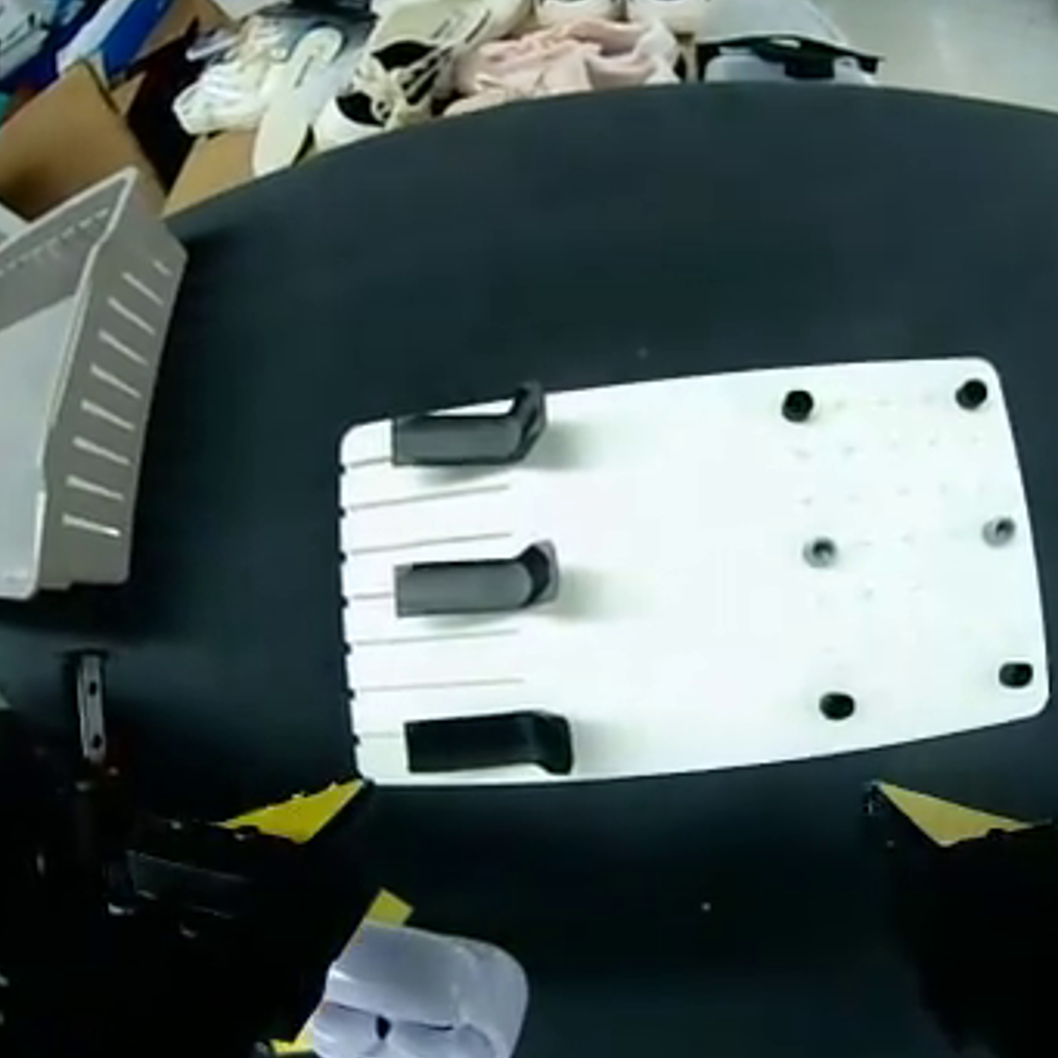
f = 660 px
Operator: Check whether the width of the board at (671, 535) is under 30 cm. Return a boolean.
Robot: True
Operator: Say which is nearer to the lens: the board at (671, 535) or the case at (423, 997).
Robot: The case
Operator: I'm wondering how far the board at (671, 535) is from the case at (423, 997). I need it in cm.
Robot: 19 cm
